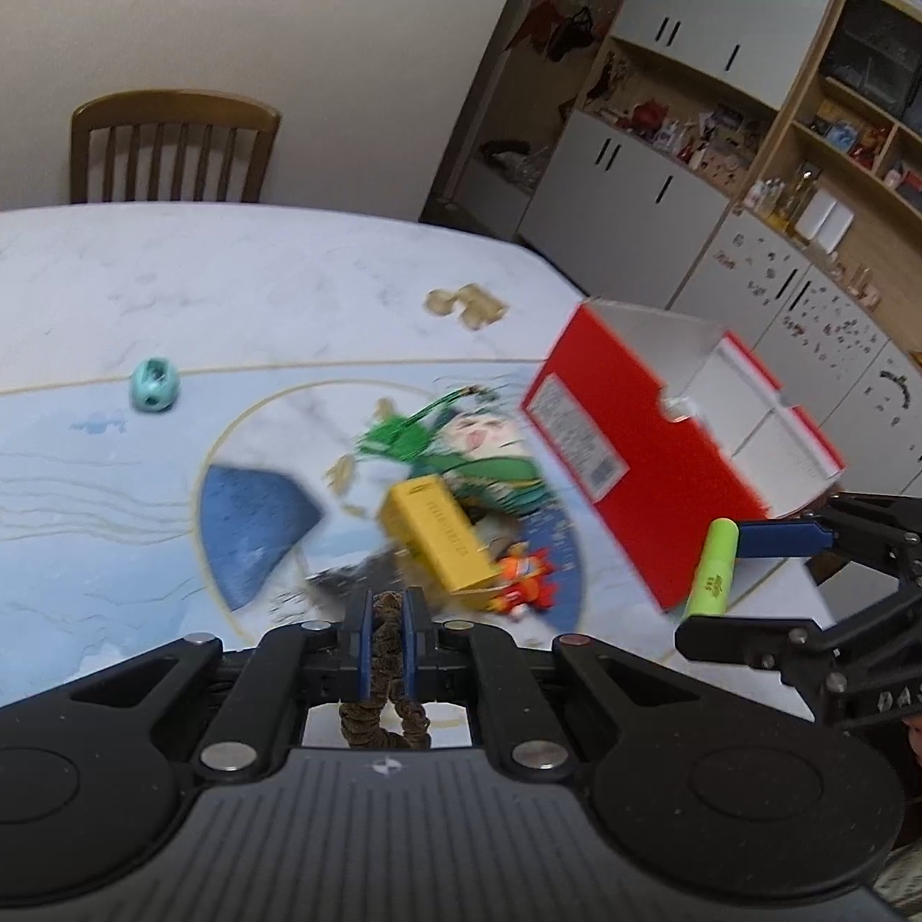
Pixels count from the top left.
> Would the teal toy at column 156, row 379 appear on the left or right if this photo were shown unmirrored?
left
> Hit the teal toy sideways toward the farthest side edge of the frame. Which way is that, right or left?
right
